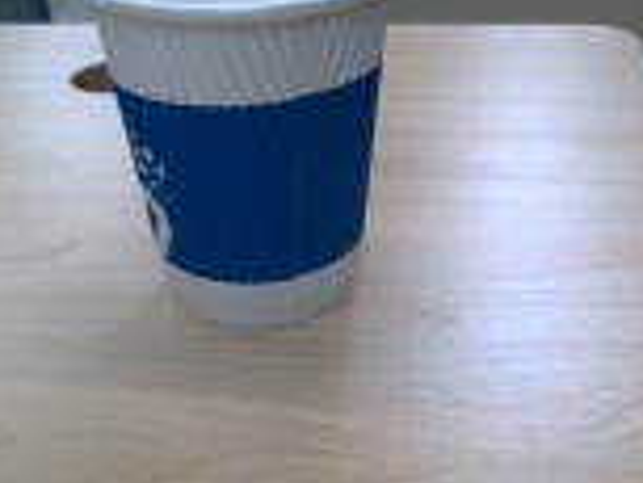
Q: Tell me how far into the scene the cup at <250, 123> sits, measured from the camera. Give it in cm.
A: The range from the camera to the cup at <250, 123> is 22.0 centimetres.
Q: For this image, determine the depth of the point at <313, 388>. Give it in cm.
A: From where the picture was taken, the point at <313, 388> is about 23.4 centimetres away.
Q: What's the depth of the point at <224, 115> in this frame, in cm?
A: Looking through the camera, the point at <224, 115> is about 21.8 centimetres away.
